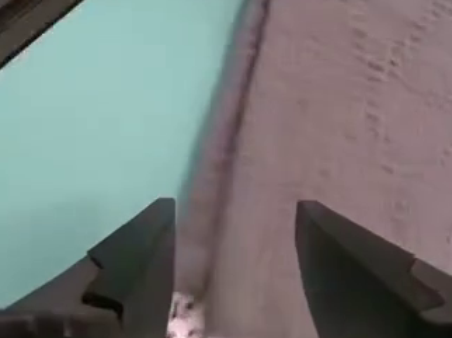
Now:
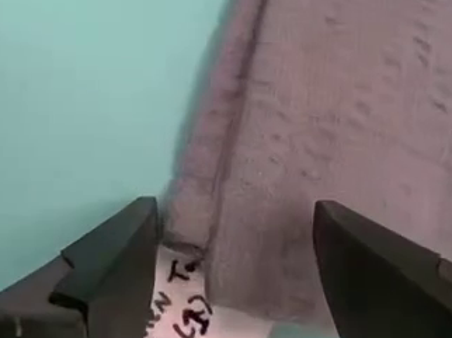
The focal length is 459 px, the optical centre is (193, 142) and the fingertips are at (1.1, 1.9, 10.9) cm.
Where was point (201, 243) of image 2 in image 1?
[199, 285]
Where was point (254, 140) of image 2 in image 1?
[241, 204]
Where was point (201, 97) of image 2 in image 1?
[196, 167]
